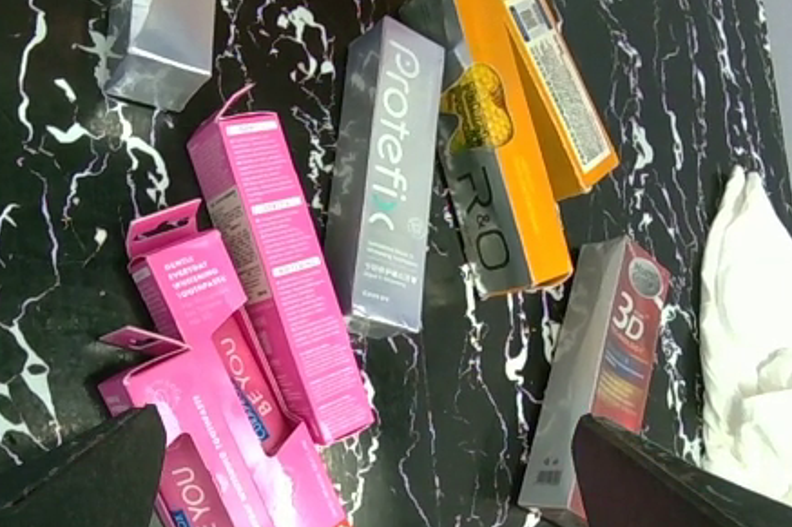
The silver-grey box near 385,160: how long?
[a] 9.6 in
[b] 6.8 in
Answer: b
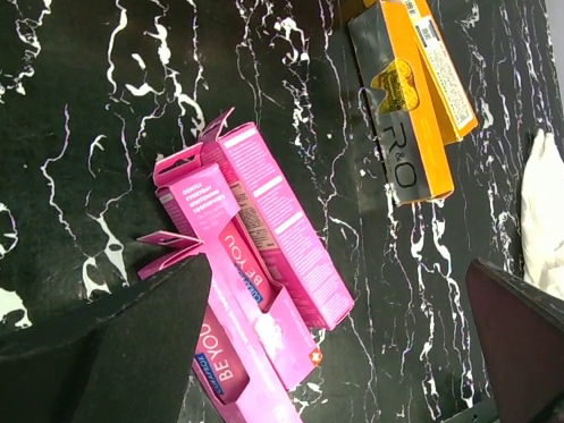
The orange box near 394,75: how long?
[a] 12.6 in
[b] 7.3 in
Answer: b
